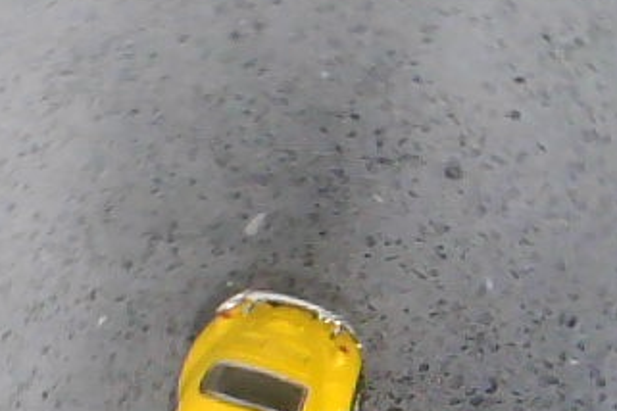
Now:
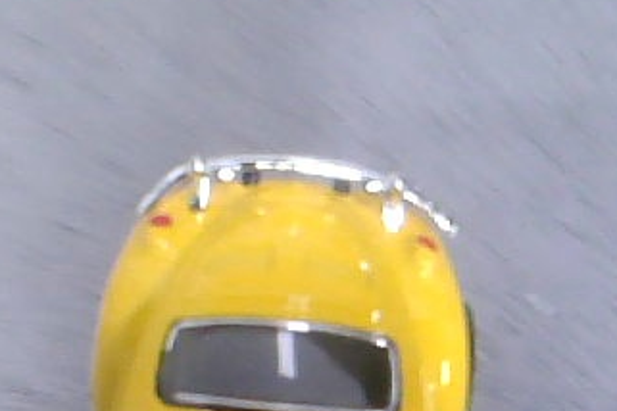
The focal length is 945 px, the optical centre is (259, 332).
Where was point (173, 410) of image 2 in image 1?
moved
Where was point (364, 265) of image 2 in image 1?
moved
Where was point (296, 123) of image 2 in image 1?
out of view
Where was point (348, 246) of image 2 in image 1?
moved
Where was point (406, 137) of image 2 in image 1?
out of view
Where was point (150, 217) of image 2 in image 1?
moved
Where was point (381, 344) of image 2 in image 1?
moved
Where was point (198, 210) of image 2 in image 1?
moved
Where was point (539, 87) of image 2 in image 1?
out of view
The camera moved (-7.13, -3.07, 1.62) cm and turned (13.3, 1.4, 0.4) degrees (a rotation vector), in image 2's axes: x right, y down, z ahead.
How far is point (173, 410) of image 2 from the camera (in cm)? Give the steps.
In image 1: it moved, so can't triangulate
Depth by eye ≈ 10.1 cm
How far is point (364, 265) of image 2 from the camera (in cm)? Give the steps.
In image 1: it moved, so can't triangulate
Depth by eye ≈ 10.9 cm
